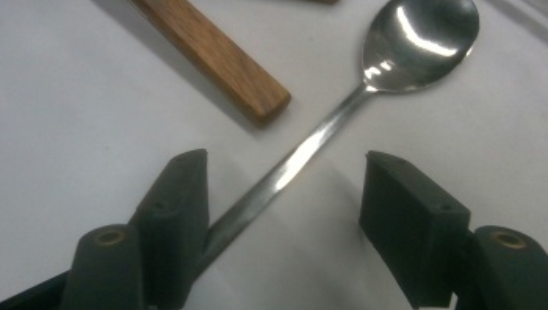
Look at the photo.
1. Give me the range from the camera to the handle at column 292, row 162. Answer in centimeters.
The camera is 11.7 centimeters from the handle at column 292, row 162.
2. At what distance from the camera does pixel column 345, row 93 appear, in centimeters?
12.9 centimeters from the camera.
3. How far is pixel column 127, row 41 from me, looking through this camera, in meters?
0.128 meters.
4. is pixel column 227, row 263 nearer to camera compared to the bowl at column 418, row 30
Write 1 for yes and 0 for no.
1
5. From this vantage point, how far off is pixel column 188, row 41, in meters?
About 0.113 meters.
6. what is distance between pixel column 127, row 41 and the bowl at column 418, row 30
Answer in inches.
They're about 4.4 inches apart.
